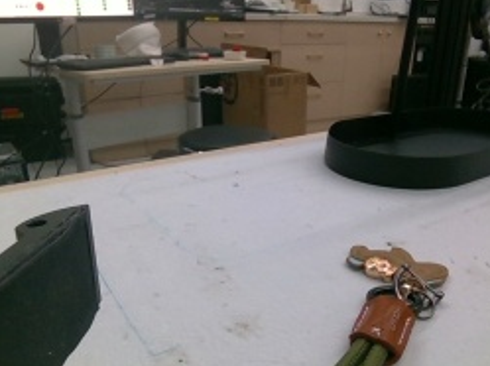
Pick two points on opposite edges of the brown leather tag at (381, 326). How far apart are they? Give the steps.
True span: about 2.3 cm
Edge pixels: (359, 315), (408, 339)
Apparent span = sqrt((408 - 359)^2 + (339 - 315)^2) = 55 px
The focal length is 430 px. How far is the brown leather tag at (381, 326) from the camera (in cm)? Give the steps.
Depth = focal length * true span / apparent span = 430 * 2.3 / 55 = 18.0 cm
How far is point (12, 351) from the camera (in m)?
0.060
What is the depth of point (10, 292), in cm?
6.0
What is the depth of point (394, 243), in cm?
28.5
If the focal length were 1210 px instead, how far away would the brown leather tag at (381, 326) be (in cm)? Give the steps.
Depth = focal length * true span / apparent span = 1210 * 2.3 / 55 = 50.6 cm
